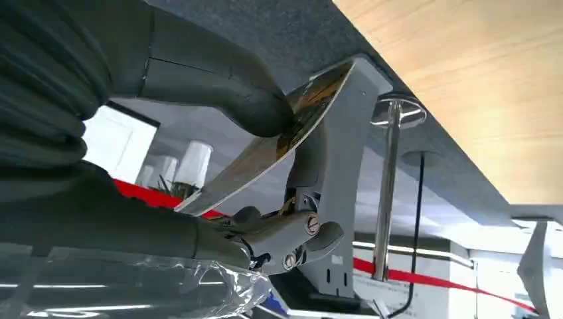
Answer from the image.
Could you estimate how far the spot at (478, 65) is from the camera, in millimetres? Number only. Answer: 204
Give me the depth of the spot at (542, 107). I need it in millimetres. Number only. Answer: 230
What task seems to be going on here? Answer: Black fingers seem to be gripping or handling a thin, shiny, curved piece, though the exact purpose isn't clear.
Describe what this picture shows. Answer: A tilted indoor view shows black fingers against a shiny curved piece beside a flat grey part, with a metal rod, a pale wood-grain surface, a red strip and white objects around them.
Depth check: is the spot at (548, 44) in front of the spot at (259, 47) from the camera's point of view? (Y/N) Answer: Y
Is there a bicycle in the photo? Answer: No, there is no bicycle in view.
Distance from camera to the spot located at (342, 152): does it exceed 520mm? (Y/N) Answer: Y
